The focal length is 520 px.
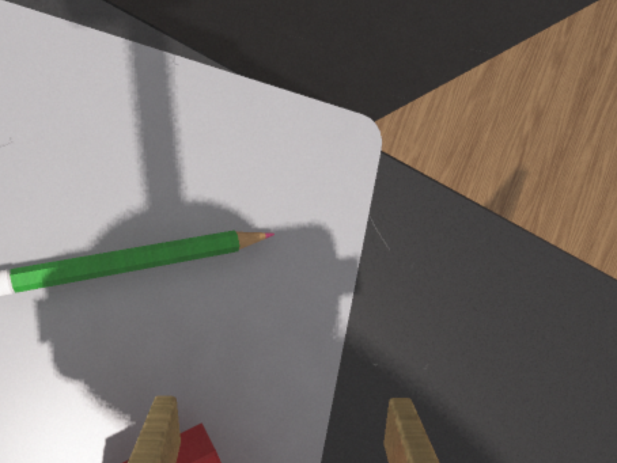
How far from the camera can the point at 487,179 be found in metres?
1.301

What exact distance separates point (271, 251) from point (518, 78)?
1305 millimetres

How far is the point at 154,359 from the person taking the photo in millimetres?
203

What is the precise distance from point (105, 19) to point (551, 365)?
266 millimetres

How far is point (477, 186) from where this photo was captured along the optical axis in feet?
4.232

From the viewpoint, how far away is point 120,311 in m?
0.199

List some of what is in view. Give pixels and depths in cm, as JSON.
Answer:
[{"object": "pencil", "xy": [113, 262], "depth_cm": 19.1}]

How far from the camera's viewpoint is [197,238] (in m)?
0.206

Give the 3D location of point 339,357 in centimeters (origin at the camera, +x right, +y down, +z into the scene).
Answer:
(1.4, 5.7, 23.1)

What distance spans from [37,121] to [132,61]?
44mm

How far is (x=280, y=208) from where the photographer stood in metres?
0.225

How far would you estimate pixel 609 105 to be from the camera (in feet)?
4.749

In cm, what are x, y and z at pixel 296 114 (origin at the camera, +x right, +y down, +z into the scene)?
(-0.5, -5.1, 23.0)

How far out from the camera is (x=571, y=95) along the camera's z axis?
4.606 feet

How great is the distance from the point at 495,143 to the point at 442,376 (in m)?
1.168
